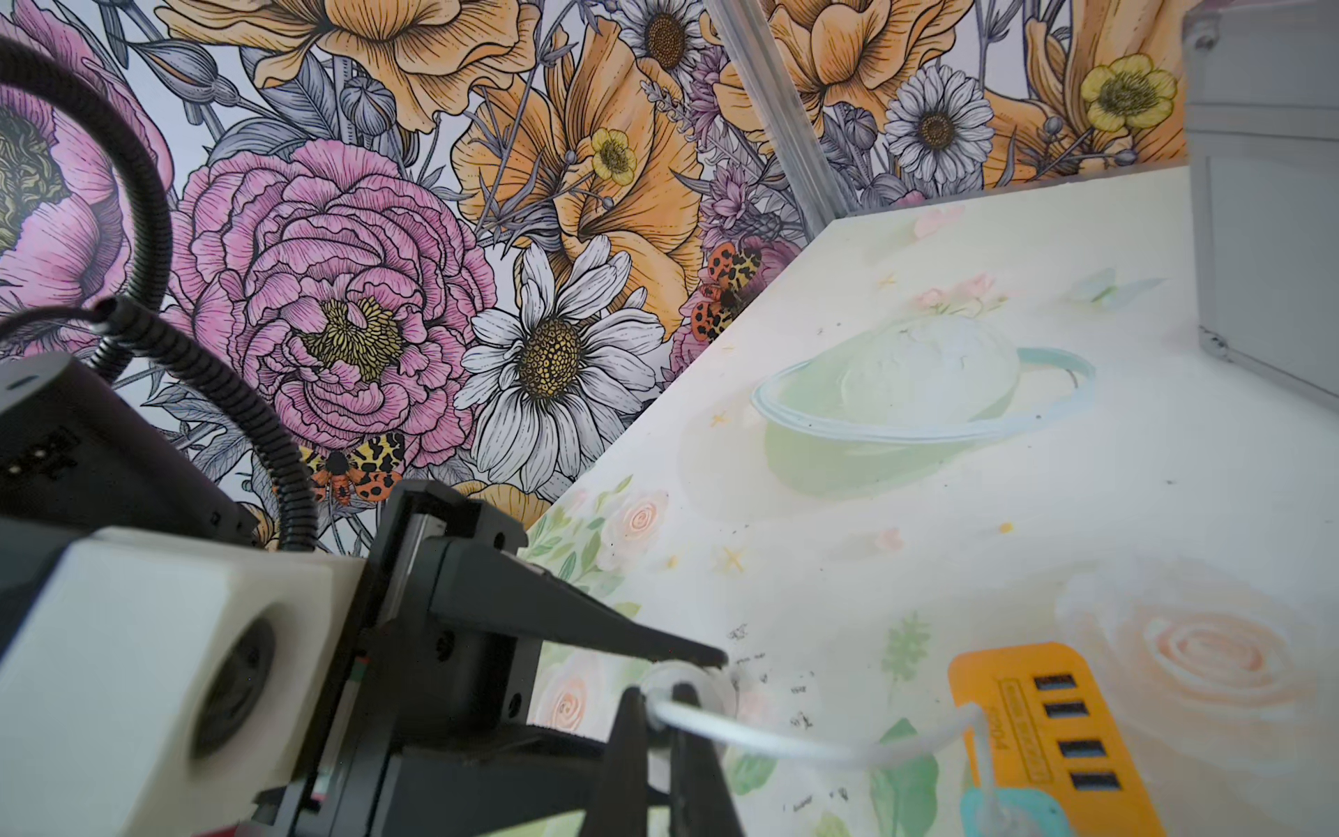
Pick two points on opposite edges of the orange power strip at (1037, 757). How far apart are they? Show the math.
True span ≈ 4.7 cm
Opposite edges: (996, 777), (1113, 720)
Span in the image = √((1113 - 996)² + (777 - 720)²) = 130 px
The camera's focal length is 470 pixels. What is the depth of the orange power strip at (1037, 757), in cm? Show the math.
Distance from the camera = focal length · true span / span in the image = 470 · 4.7 / 130 = 17.0 cm
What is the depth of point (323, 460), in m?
0.551
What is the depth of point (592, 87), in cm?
55.8
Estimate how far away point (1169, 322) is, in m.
0.283
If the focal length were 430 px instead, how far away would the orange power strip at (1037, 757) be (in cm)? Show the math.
Distance from the camera = focal length · true span / span in the image = 430 · 4.7 / 130 = 15.5 cm
